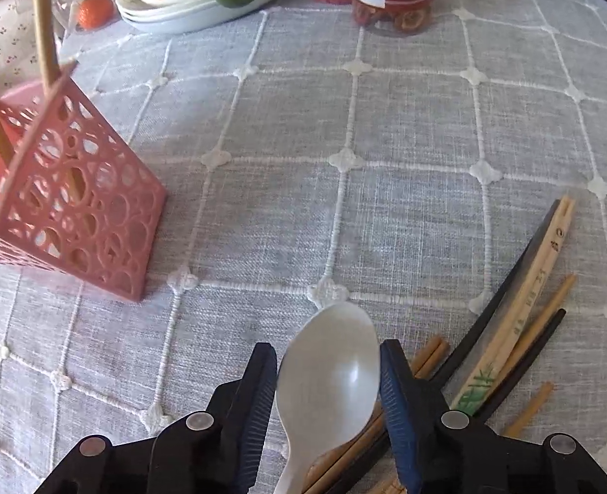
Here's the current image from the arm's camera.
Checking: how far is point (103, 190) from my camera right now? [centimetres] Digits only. 14.2
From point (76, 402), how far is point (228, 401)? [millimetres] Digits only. 140
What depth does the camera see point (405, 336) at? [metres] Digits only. 0.144
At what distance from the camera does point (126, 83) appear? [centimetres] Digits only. 23.9
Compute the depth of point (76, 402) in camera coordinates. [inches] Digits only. 6.2
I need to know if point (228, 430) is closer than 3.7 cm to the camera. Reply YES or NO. NO
